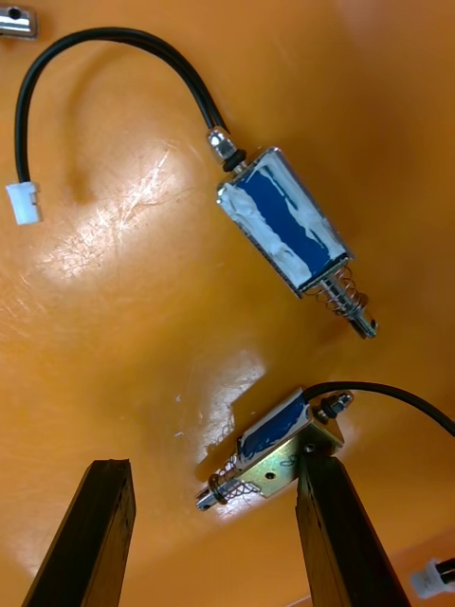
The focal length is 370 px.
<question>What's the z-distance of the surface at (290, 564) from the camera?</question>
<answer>13.8 cm</answer>
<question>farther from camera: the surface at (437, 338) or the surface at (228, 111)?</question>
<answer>The surface at (437, 338)</answer>
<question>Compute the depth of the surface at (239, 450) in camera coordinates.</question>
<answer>11.3 cm</answer>
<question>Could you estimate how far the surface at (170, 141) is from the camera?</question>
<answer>8.8 cm</answer>
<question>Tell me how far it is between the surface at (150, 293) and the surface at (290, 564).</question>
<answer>11.7 cm</answer>
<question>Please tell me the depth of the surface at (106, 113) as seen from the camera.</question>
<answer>8.6 cm</answer>
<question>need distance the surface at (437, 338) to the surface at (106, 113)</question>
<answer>10.6 cm</answer>
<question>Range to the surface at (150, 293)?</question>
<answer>10.1 cm</answer>
